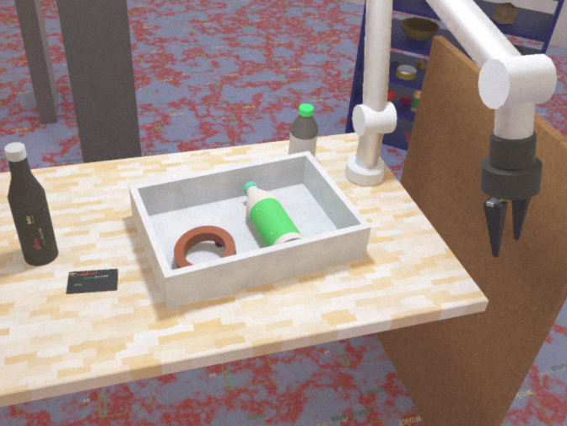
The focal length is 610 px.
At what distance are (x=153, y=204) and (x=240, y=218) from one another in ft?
0.57

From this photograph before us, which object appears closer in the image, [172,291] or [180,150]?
[172,291]

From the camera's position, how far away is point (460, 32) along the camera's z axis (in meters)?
0.87

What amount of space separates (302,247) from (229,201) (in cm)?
25.2

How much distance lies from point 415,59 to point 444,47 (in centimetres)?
152.3

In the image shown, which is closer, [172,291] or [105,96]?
[172,291]

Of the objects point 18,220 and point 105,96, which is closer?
point 18,220

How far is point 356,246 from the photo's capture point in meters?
1.11

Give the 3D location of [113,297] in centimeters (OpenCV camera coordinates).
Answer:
(-28.9, 14.3, 102.5)

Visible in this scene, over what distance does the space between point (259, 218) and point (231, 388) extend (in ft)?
2.67

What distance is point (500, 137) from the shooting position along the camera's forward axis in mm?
819

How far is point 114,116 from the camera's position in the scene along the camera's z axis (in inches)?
88.38

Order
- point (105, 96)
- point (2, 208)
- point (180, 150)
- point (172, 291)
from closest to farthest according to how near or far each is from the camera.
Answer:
point (172, 291)
point (2, 208)
point (105, 96)
point (180, 150)

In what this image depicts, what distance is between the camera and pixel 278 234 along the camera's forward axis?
42.63 inches

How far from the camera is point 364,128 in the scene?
48.49 inches

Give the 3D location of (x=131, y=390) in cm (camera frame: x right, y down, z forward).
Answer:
(-43.7, 51.0, 173.2)

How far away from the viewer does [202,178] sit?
1191mm

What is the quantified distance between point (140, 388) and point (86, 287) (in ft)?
2.63

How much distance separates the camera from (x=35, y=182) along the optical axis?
3.242ft

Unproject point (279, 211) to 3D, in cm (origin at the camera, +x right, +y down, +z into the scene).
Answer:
(-0.7, -0.2, 112.8)

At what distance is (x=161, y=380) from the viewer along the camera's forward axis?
1.77 meters

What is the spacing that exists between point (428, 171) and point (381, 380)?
2.235ft

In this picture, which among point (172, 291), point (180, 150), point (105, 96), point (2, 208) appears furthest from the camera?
point (180, 150)
